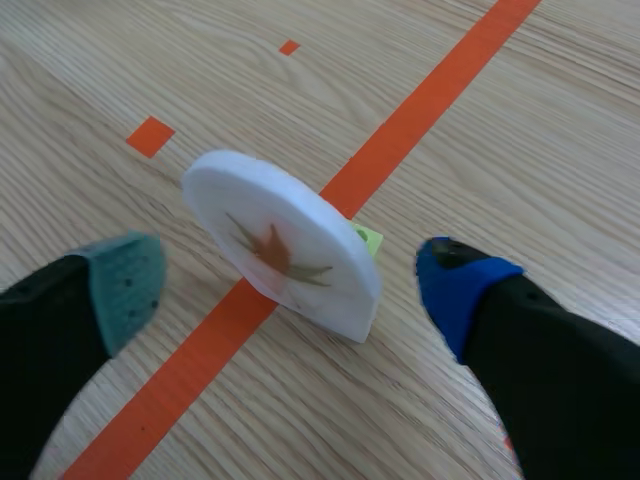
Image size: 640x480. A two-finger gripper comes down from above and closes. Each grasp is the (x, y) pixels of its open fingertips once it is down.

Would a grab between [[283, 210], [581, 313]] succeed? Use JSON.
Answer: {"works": false, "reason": "finger_hits_object"}

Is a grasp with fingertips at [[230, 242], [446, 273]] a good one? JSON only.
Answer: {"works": false, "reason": "finger_hits_object"}

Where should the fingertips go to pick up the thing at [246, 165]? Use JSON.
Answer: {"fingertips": [[163, 192], [428, 294]]}

